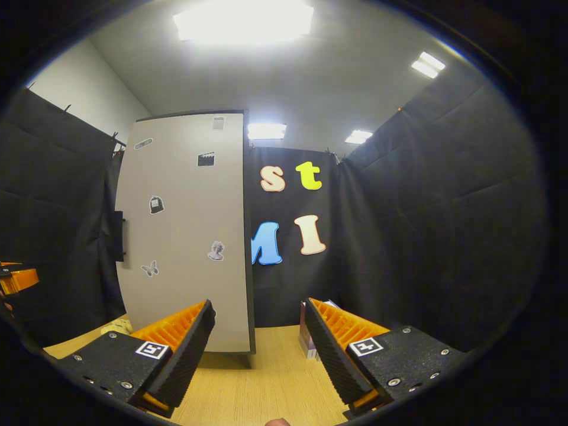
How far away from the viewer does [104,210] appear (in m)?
0.87

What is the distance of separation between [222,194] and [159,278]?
0.990 feet

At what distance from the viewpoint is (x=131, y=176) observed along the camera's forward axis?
1.281 ft

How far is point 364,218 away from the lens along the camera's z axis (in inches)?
44.69

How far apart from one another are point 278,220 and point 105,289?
1305mm

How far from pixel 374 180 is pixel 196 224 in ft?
3.41

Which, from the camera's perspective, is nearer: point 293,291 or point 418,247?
point 418,247

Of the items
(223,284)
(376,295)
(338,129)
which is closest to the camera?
(223,284)

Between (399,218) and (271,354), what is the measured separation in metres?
0.91

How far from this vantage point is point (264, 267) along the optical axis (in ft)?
3.60

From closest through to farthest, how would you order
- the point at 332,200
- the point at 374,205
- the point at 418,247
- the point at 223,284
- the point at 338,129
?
1. the point at 223,284
2. the point at 418,247
3. the point at 374,205
4. the point at 332,200
5. the point at 338,129

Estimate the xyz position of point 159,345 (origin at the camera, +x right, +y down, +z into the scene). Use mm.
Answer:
(-61, 79, 58)

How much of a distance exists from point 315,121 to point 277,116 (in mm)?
604

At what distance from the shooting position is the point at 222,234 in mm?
434

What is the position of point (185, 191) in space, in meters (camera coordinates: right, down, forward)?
(-0.246, -0.062, 0.424)

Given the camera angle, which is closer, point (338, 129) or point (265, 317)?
point (265, 317)

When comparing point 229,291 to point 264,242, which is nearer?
point 229,291

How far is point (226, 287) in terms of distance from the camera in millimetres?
415

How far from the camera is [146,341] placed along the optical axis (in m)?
0.06

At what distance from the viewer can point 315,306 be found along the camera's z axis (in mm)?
132

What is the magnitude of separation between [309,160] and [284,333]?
138.2 cm

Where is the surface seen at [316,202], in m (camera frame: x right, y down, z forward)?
(0.233, -0.084, 1.337)

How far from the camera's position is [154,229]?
392 millimetres
